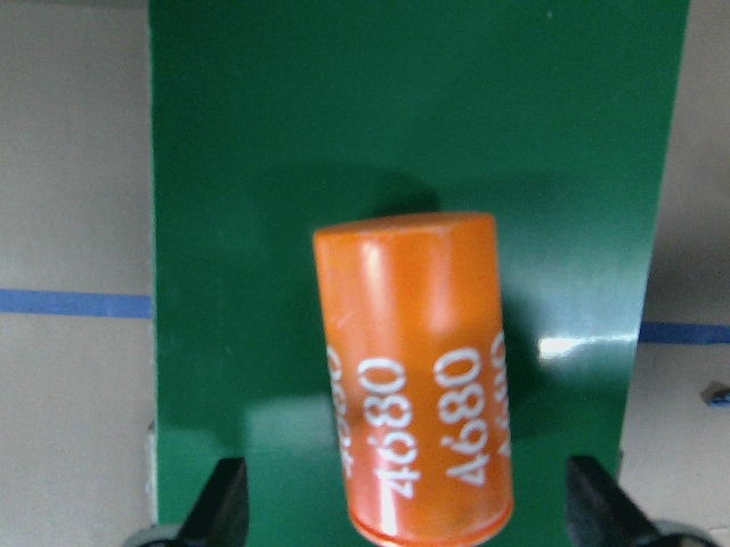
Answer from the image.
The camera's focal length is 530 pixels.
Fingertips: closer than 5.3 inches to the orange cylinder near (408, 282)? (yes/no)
Yes.
